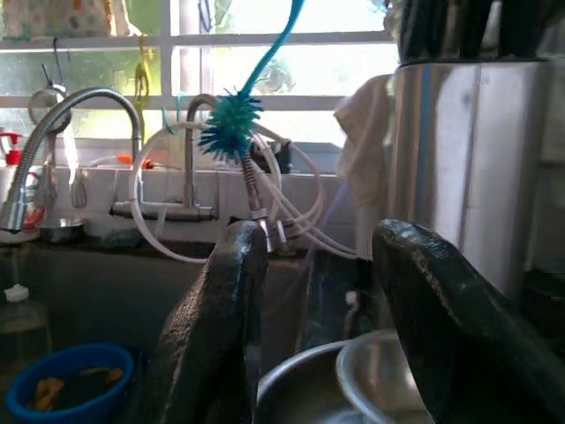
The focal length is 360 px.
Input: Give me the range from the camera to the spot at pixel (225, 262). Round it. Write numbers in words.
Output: seven centimetres
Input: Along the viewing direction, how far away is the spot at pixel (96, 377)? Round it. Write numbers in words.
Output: fifty-six centimetres
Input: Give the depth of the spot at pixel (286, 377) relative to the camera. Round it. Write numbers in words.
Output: twenty-two centimetres
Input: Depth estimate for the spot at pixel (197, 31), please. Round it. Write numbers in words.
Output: sixty-three centimetres
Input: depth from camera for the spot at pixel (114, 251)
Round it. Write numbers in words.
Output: fifty-nine centimetres
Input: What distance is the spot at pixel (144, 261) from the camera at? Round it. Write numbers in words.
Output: fifty-eight centimetres
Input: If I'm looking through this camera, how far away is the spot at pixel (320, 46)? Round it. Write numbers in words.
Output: fifty-nine centimetres
